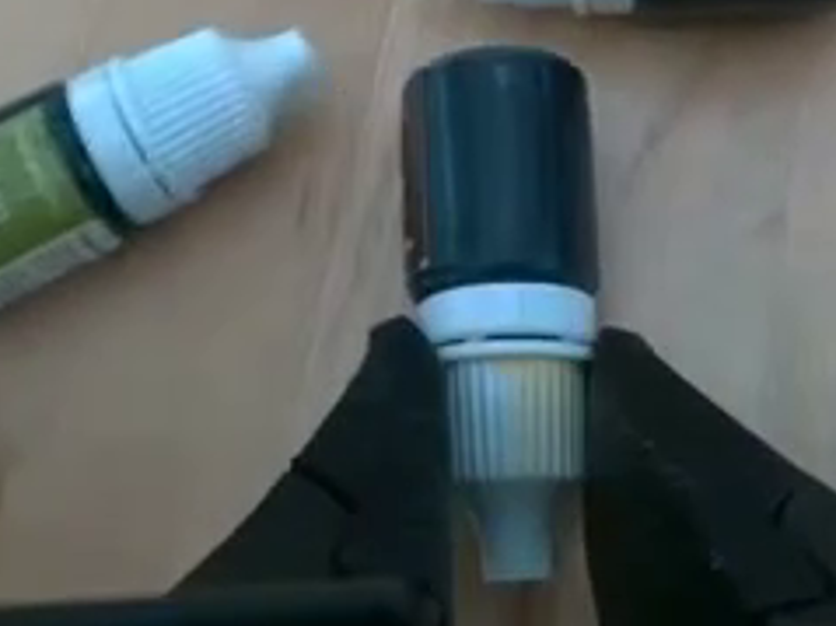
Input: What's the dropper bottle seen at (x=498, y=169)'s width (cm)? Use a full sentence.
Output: The breadth of the dropper bottle seen at (x=498, y=169) is about 1.6 cm.
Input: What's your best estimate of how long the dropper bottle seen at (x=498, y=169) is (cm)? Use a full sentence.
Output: The length of the dropper bottle seen at (x=498, y=169) is about 4.8 cm.
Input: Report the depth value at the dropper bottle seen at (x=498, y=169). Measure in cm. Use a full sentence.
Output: The distance from the camera to the dropper bottle seen at (x=498, y=169) is 10.2 cm.
